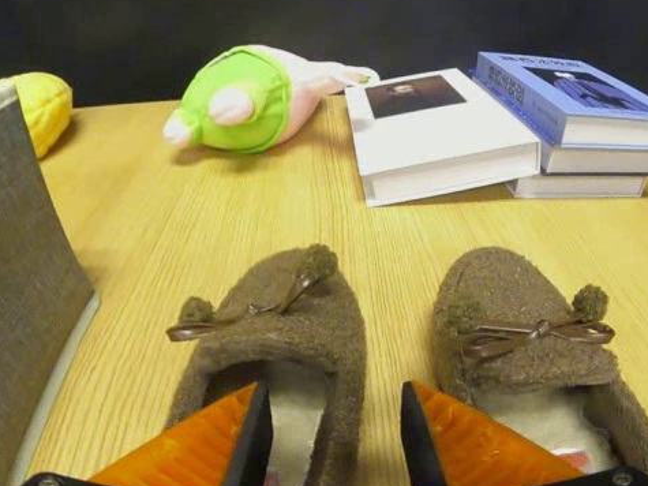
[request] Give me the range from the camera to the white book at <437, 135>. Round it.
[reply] ~16 inches
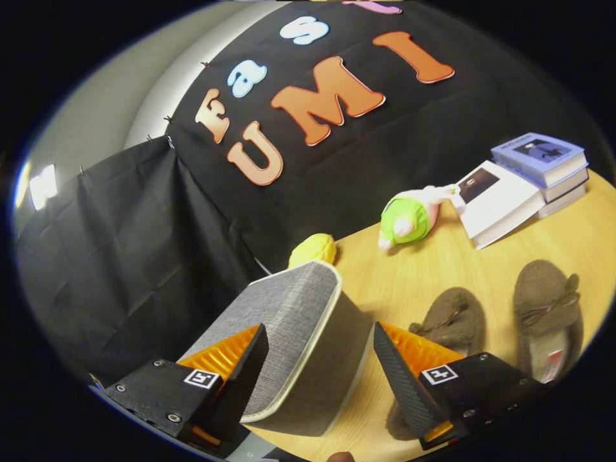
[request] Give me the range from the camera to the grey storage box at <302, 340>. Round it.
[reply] ~8 inches
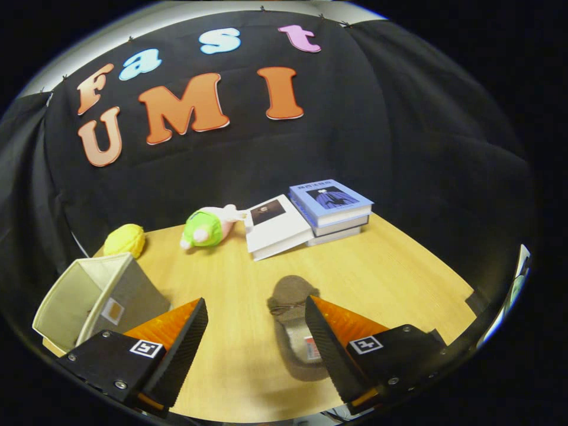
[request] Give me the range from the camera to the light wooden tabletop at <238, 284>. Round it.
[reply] ~15 inches
